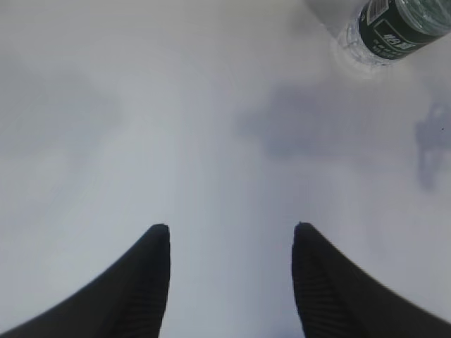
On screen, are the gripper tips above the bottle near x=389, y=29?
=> No
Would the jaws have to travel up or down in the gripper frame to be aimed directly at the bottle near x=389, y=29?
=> Up
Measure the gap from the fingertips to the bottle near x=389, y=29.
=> About 9.1 inches
